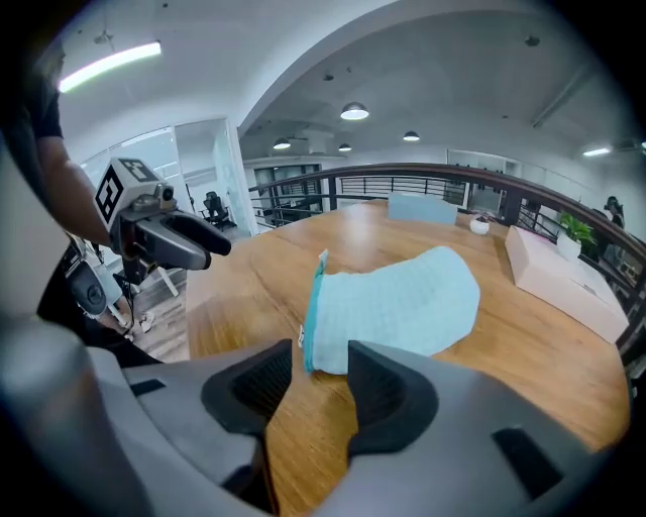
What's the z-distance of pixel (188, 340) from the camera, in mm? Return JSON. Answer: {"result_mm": 150}
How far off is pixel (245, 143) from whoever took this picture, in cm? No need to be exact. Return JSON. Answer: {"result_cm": 374}
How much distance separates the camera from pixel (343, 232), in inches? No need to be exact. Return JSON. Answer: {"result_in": 17}
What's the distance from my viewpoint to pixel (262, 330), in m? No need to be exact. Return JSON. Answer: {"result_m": 0.17}
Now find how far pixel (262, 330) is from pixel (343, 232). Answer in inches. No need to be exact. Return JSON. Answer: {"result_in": 13}
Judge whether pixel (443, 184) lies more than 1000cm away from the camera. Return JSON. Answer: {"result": false}
